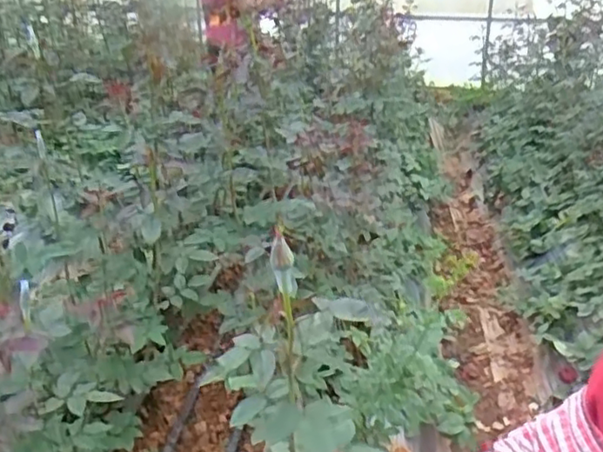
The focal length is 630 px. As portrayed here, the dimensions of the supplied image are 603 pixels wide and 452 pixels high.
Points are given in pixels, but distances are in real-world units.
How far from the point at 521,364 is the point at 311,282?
1016 millimetres

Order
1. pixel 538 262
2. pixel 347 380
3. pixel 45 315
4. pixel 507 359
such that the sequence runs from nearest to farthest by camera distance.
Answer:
pixel 45 315 < pixel 347 380 < pixel 507 359 < pixel 538 262

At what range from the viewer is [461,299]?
8.316 ft

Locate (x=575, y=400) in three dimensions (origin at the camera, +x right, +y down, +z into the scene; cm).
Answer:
(16.6, 10.6, 37.8)

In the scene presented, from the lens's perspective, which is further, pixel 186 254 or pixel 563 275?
pixel 563 275

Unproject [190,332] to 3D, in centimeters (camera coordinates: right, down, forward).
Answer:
(-29.0, 28.0, 164.8)

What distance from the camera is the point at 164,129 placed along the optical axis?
138.7cm

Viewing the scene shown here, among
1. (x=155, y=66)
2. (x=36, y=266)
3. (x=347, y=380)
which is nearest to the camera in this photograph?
(x=36, y=266)

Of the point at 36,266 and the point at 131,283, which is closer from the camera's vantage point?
the point at 36,266

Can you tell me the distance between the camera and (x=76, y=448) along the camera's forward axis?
969 mm

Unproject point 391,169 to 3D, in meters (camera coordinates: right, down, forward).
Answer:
(0.343, -0.218, 2.393)

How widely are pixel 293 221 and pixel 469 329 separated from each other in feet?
3.78

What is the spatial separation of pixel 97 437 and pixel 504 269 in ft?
6.87

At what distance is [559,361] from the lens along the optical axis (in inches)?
72.17

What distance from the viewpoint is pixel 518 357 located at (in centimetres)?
213.1

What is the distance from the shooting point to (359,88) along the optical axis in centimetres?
214.2

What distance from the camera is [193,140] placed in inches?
56.51

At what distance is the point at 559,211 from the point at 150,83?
1.76 m

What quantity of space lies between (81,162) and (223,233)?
5.664ft

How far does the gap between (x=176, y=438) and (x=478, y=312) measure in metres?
1.46

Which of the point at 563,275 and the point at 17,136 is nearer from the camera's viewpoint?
the point at 17,136

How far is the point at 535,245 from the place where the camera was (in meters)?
2.38

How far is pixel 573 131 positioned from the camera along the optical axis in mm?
2611
